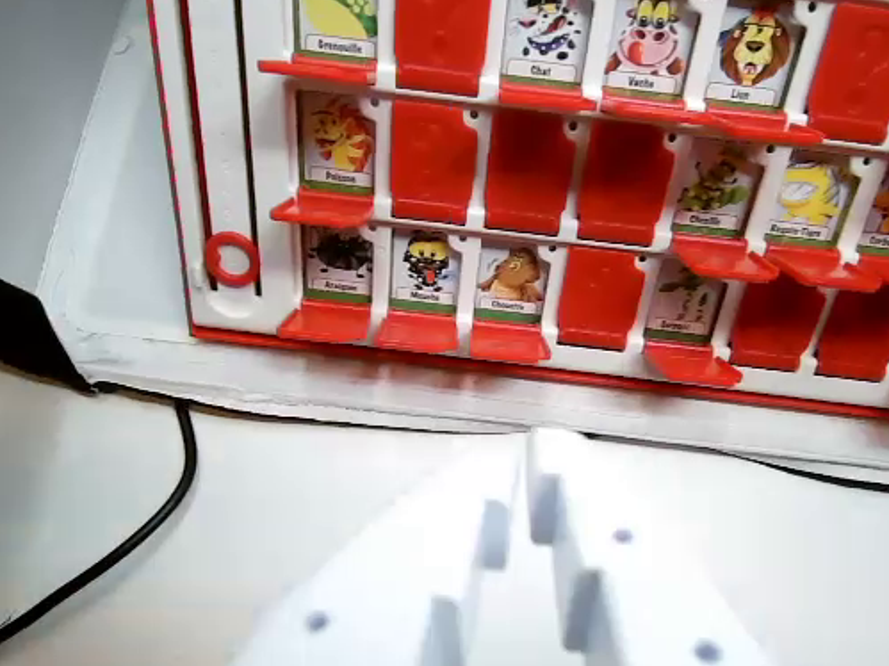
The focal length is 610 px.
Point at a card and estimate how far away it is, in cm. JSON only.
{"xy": [656, 25], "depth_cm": 18.6}
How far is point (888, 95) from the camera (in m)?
0.19
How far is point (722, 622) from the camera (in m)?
0.06
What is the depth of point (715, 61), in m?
0.19
